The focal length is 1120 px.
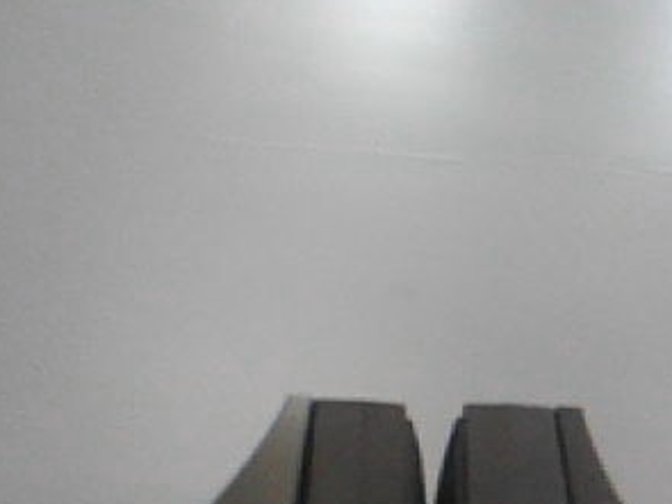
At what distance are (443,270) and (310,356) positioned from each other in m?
0.244

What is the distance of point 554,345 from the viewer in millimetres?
1471

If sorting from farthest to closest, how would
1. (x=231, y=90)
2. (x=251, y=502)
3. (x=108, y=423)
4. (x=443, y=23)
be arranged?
(x=443, y=23) > (x=231, y=90) > (x=108, y=423) > (x=251, y=502)

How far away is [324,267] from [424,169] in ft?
0.890

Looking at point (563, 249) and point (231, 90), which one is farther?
point (231, 90)

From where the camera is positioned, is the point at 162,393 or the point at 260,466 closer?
the point at 260,466

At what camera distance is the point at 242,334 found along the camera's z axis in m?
1.466

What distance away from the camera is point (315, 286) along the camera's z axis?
153.4 centimetres

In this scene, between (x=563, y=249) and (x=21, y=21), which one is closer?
(x=563, y=249)

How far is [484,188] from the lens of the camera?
5.583ft

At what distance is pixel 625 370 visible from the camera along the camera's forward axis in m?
1.444

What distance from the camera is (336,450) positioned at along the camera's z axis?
0.376 ft

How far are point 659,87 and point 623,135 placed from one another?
0.533ft

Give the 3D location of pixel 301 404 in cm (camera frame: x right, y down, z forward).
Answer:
(-0.4, 1.8, 13.2)

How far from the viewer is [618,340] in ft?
4.861

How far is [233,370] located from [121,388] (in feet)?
0.447

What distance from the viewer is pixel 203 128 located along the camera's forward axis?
1.782m

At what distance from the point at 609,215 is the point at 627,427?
0.400 meters

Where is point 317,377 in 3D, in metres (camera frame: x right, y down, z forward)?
(-0.023, 0.157, 1.414)

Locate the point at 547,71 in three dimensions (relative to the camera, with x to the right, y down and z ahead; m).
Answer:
(0.367, -0.313, 1.936)

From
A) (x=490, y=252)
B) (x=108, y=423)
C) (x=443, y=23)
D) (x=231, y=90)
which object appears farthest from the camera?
(x=443, y=23)

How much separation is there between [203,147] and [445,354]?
540mm

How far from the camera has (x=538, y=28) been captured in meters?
2.042
